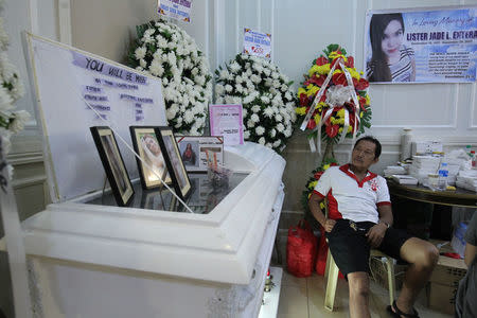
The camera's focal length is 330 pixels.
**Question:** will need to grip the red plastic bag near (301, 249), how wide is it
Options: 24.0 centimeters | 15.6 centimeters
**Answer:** 24.0 centimeters

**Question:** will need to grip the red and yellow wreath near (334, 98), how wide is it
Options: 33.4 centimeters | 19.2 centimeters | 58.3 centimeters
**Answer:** 58.3 centimeters

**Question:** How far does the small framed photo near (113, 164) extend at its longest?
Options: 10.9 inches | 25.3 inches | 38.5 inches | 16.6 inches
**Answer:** 10.9 inches

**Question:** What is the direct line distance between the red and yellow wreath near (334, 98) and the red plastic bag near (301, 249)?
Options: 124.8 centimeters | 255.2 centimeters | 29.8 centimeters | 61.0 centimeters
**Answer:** 124.8 centimeters

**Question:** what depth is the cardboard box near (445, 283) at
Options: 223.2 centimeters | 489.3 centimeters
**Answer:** 223.2 centimeters

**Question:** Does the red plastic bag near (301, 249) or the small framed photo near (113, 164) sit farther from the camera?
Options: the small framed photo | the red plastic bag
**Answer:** the red plastic bag

